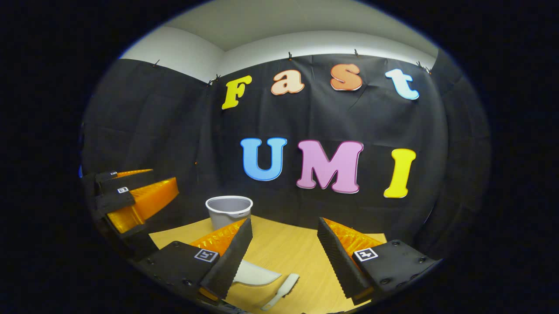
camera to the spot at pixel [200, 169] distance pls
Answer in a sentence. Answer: The spot at pixel [200, 169] sits about 91.1 centimeters away.
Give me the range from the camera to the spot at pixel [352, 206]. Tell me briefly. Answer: 60.8 centimeters or so.
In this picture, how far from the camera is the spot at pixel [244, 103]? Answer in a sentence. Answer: It's roughly 84.7 centimeters from the lens.
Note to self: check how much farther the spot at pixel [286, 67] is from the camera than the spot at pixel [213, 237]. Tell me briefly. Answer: Estimated 61.2 centimeters.
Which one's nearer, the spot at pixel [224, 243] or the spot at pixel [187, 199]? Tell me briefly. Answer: The spot at pixel [224, 243], by the look of it.
